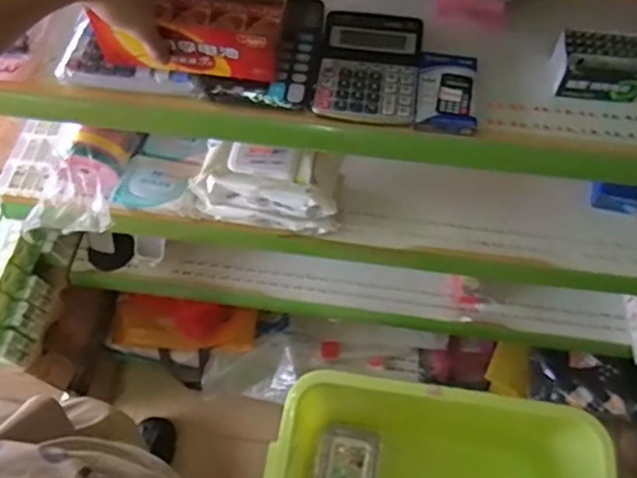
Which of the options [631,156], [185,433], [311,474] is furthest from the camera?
[185,433]

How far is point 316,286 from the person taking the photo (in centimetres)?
118.5

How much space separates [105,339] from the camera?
1.424 metres

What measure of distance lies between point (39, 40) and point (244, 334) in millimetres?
839

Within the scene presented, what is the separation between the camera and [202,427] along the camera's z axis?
1.531m

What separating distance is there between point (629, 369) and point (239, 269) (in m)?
0.899

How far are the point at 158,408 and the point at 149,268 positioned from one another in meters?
0.535

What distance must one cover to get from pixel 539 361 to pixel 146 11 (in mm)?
1211

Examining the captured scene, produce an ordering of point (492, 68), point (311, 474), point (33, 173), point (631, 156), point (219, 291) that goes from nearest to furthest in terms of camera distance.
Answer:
point (631, 156) < point (492, 68) < point (33, 173) < point (311, 474) < point (219, 291)

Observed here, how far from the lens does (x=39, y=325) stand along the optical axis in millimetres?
1145

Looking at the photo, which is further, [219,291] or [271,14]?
[219,291]

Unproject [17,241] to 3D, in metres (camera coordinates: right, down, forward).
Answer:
(-0.556, 0.005, 1.073)

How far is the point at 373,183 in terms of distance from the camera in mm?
911

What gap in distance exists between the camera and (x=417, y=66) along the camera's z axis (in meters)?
0.658

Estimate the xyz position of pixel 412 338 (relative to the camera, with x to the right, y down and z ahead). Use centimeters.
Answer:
(22.9, 24.2, 141.6)

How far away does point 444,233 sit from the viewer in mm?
919

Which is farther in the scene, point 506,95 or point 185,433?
point 185,433

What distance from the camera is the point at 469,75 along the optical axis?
2.156ft

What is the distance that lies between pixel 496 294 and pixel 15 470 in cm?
92.8

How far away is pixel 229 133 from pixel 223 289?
0.581 metres

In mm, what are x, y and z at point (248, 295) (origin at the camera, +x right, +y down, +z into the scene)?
(-144, 116, 1197)

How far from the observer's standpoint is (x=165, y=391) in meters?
1.568

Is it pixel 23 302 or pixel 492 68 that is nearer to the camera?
pixel 492 68
